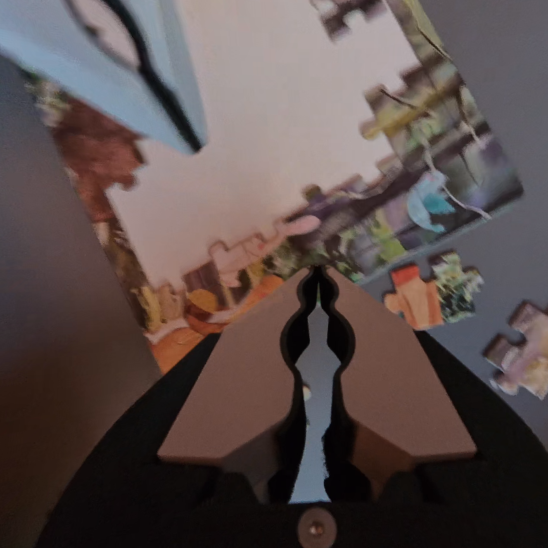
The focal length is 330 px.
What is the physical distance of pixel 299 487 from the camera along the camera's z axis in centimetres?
17.2

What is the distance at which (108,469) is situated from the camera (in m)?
0.065

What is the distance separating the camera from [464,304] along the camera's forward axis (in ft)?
0.501

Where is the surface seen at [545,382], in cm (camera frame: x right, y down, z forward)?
(13.0, 5.3, 13.8)

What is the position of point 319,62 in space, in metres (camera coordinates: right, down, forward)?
(0.026, -0.110, 0.183)

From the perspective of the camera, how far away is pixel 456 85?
0.527 feet

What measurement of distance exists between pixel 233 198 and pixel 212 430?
145 mm

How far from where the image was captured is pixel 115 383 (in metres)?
0.211

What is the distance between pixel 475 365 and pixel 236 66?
20.4 centimetres

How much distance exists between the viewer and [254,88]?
0.635 ft

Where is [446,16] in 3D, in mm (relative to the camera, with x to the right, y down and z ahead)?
(87, -127, 164)

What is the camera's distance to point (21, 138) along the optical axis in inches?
9.45

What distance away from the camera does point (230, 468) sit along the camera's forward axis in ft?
0.205

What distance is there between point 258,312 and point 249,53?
0.159 m

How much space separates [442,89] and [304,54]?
2.94 inches

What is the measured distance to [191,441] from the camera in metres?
0.068
